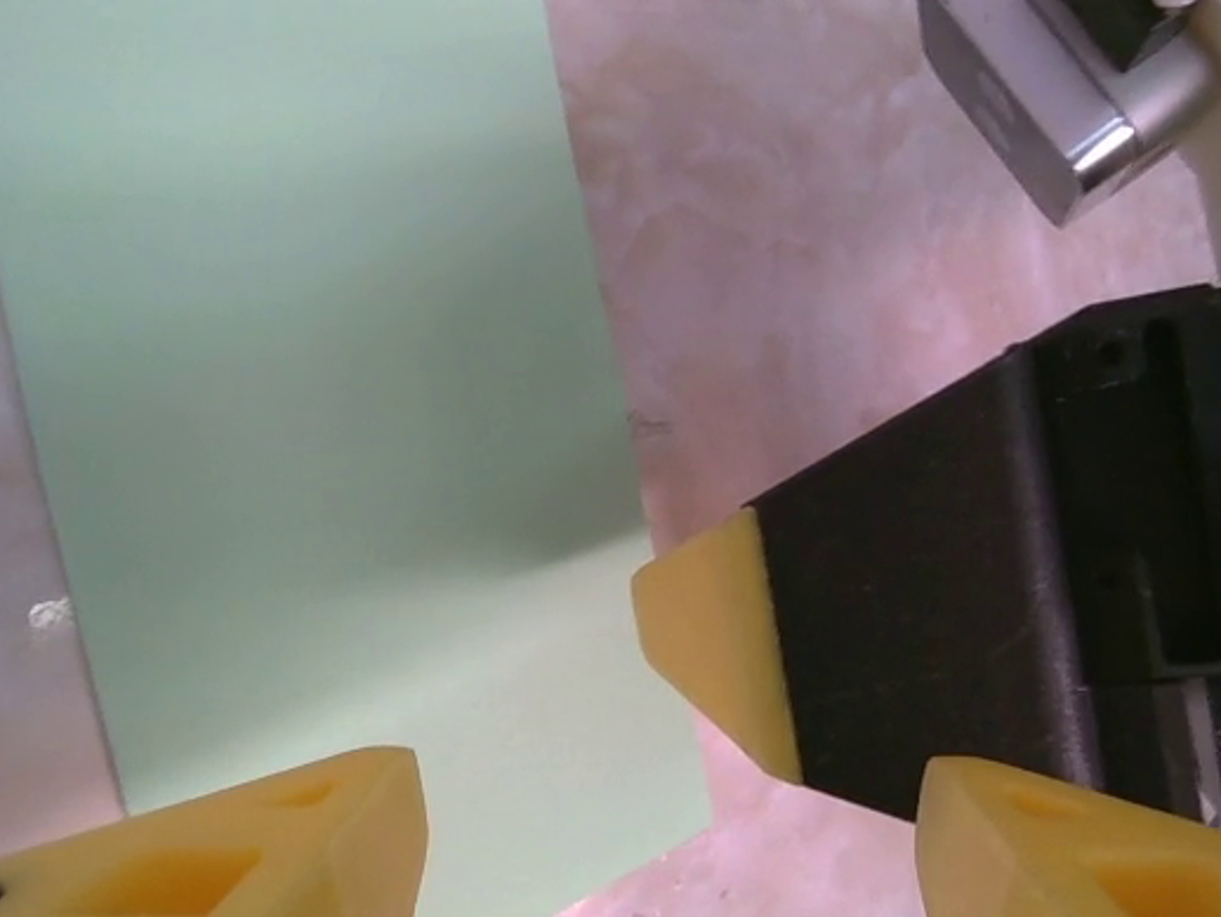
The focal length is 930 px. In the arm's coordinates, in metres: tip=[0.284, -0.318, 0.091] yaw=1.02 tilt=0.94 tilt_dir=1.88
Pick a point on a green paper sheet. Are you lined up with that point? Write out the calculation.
Green paper sheet: pixel (260, 126)
Spot straight below the gripper: (353, 739)
Offset right in the image ≈ -0.025 m
Offset up in the image ≈ 0.101 m
Image right, in the arm's axes = (cos(yaw), sin(yaw)) = (cos(1.02), sin(1.02)) = (0.523, 0.852)
Image up, in the arm's axes = (-sin(yaw), cos(yaw)) = (-0.852, 0.523)
Move = offset right × image right + offset up × image up = -0.025 × (0.523, 0.852) + 0.101 × (-0.852, 0.523) = (-0.099, 0.032) m
Target = tip + move = (0.284, -0.318) + (-0.099, 0.032) = (0.185, -0.286) m
Length of the move = √((-0.099)² + 0.032²) = 0.104 m
Lined up (within 0.02 m)? 0.104 ≥ 0.02, so no
